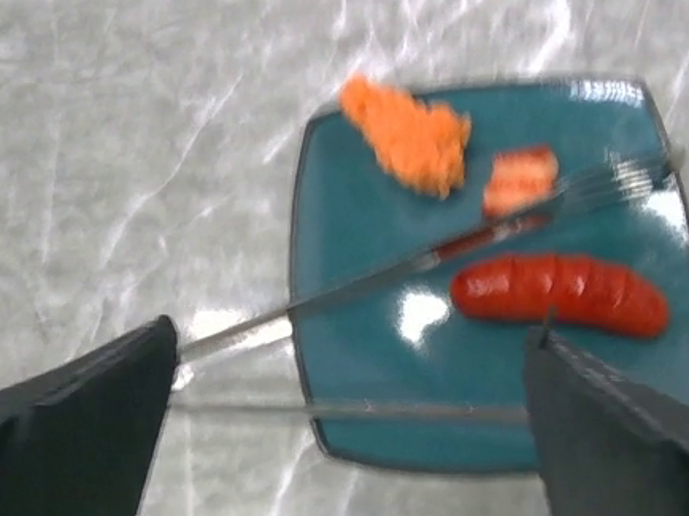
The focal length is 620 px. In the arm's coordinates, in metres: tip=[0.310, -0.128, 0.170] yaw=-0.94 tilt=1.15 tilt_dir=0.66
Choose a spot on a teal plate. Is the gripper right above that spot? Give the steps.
Teal plate: pixel (397, 343)
Going straight down, the gripper lands at: (377, 384)
Offset right in the image ≈ 0.009 m
Offset up in the image ≈ 0.019 m
Image right, in the arm's axes = (cos(yaw), sin(yaw)) = (cos(-0.94), sin(-0.94)) = (0.590, -0.808)
Image up, in the arm's axes = (-sin(yaw), cos(yaw)) = (0.808, 0.590)
Move = offset right * image right + offset up * image up = 0.009 * (0.590, -0.808) + 0.019 * (0.808, 0.590) = (0.021, 0.004) m
Target = tip + move = (0.310, -0.128) + (0.021, 0.004) = (0.331, -0.124) m
Distance to move = sqrt(0.021^2 + 0.004^2) = 0.021 m
Lined up (within 0.02 m)? 0.021 >= 0.02, so no
